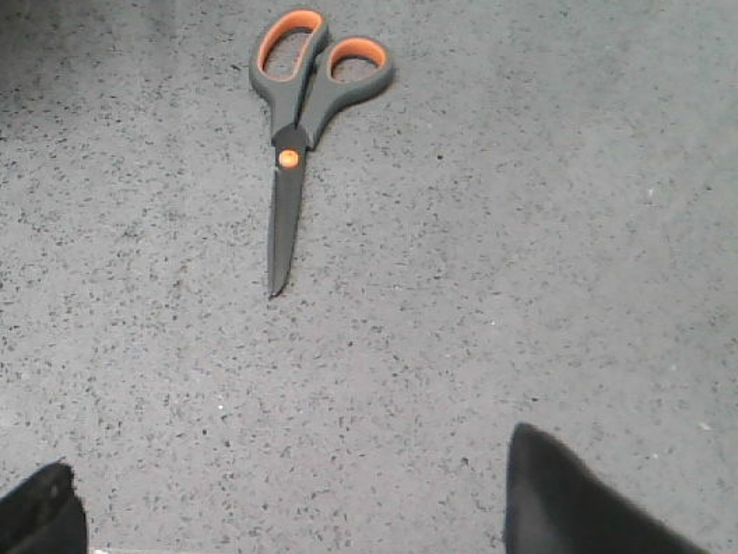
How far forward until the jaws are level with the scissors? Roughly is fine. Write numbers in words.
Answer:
Two hundred eighty-five millimetres
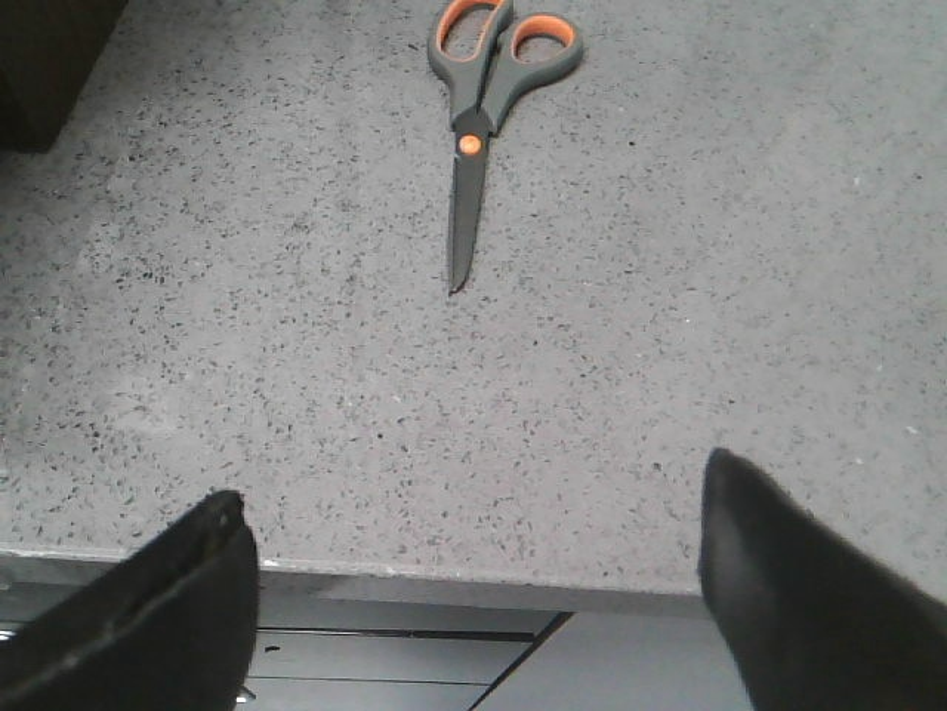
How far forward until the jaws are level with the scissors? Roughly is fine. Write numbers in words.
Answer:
Two hundred ninety-seven millimetres
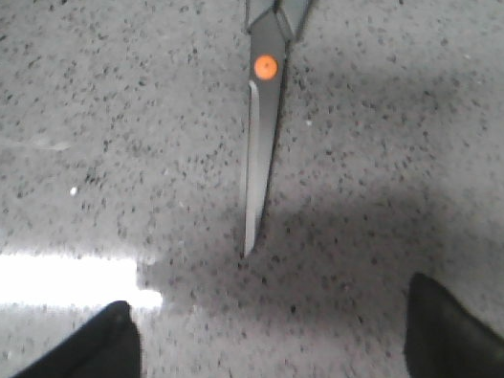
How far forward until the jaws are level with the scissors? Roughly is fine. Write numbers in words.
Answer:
One hundred twenty-six millimetres
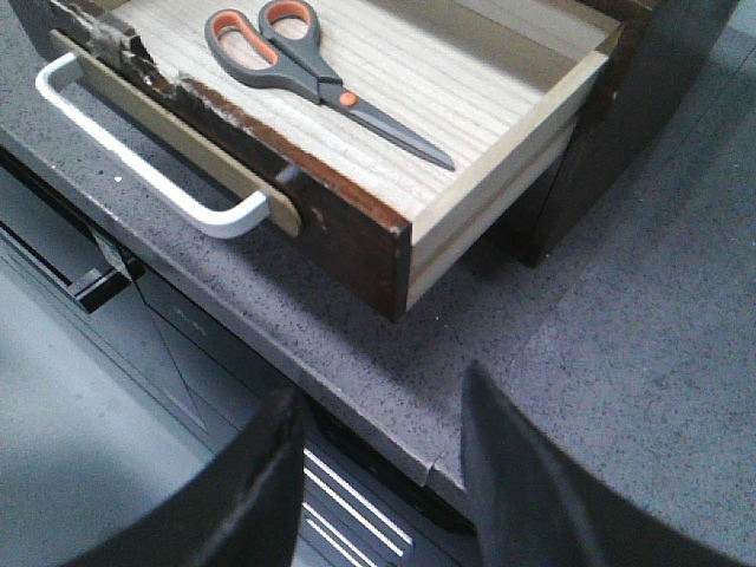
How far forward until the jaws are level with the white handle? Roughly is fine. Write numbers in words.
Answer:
One hundred sixty-one millimetres
